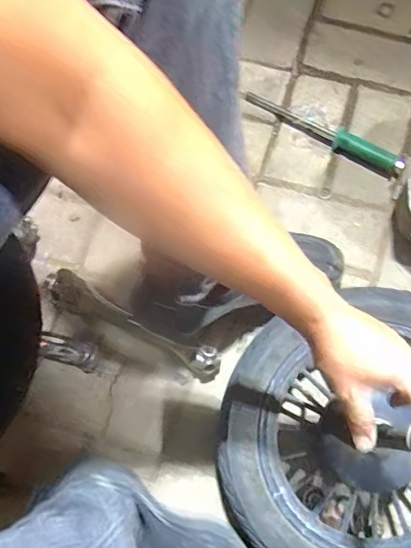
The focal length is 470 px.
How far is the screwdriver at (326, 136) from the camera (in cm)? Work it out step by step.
Edges: (245, 93), (401, 172)
Real size across the view ≈ 25.7 cm
Apparent size = √((401 − 245)² + (172 − 93)²) = 175 px
Depth = focal length × real size / apparent size = 470 × 25.7 / 175 = 69.0 cm
